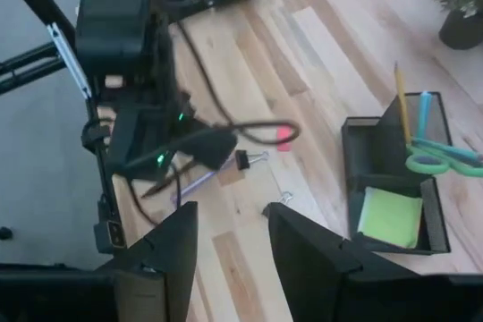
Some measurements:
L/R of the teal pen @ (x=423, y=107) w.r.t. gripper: Right.
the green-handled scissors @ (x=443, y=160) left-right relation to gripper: Right.
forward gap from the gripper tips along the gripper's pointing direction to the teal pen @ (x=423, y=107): 29.5 cm.
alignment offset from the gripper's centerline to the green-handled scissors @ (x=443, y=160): Right: 25.5 cm / down: 5.5 cm.
